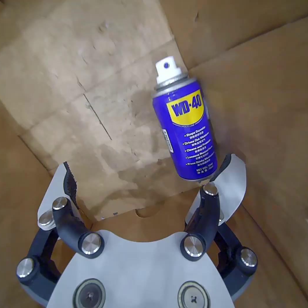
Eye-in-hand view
Query: The blue spray can at pixel (186, 128) — how wide is it in reality?
Result: approx. 44mm
Query: What is the true length of the blue spray can at pixel (186, 128), not its size in pixels?
Result: approx. 127mm
Query: How far away from the viewer does the blue spray can at pixel (186, 128) sit?
Result: approx. 120mm
